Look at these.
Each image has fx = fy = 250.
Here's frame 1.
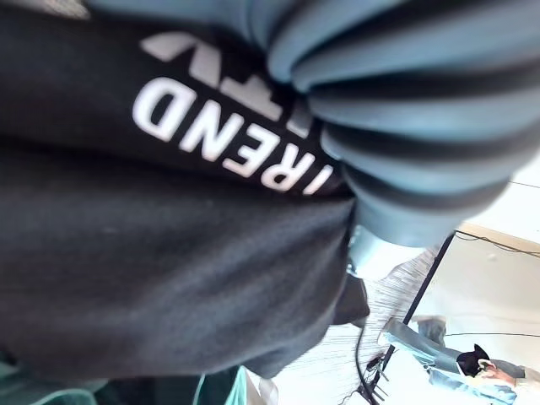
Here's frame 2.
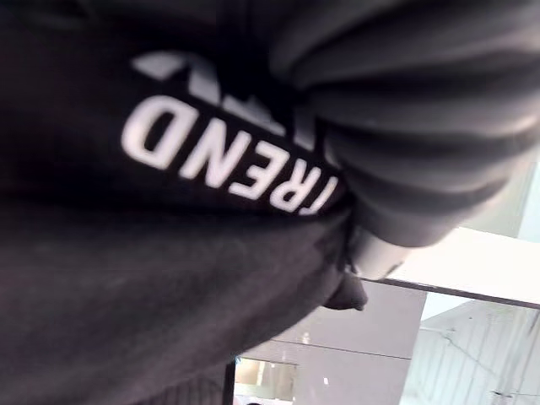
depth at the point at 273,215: 76 millimetres.
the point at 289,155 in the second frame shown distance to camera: 65 millimetres.
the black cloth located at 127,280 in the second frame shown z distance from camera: 57 millimetres.
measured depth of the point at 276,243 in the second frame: 77 millimetres.
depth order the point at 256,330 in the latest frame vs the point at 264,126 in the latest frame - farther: The point at 256,330 in the latest frame.
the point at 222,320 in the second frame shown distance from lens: 79 millimetres.
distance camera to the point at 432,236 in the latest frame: 76 millimetres.
